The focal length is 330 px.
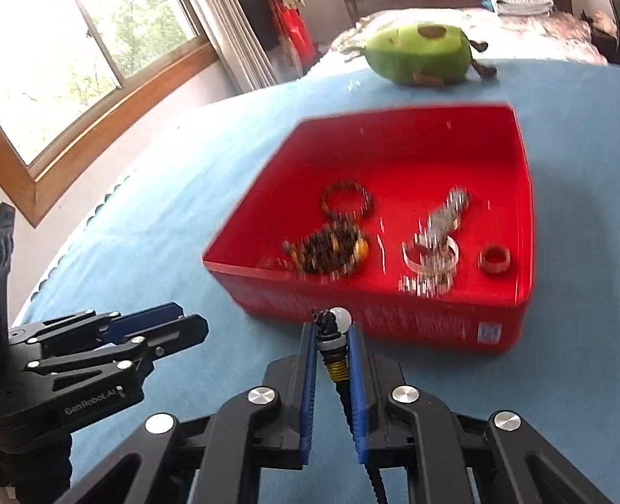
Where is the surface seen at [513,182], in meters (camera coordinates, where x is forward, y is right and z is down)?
(0.286, 0.205, -0.070)

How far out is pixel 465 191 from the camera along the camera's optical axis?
0.951 feet

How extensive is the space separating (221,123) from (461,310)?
69.8cm

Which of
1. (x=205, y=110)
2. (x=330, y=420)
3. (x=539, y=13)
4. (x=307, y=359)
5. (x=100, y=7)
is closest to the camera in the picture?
(x=307, y=359)

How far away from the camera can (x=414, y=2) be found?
1.902 meters

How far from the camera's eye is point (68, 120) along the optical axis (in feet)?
3.882

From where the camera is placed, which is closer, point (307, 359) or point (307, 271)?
point (307, 359)

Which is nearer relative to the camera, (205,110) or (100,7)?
(205,110)

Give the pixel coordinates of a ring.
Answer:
(495, 259)

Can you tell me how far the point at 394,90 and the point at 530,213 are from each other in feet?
1.356

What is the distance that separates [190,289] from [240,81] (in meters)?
1.898

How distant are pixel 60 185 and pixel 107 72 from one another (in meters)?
0.645

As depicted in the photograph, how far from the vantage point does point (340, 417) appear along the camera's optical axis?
21.3cm

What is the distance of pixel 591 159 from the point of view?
0.851ft

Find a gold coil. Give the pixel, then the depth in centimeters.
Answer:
(335, 365), 11.4 centimeters

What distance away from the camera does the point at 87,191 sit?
1.249m

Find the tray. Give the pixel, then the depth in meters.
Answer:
(386,319), 0.214 meters

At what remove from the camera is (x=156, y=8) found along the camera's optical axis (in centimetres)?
143.0

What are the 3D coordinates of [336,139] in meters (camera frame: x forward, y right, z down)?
(0.386, 0.031, -0.136)

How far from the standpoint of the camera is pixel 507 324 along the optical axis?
0.550 feet

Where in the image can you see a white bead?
[341, 317]
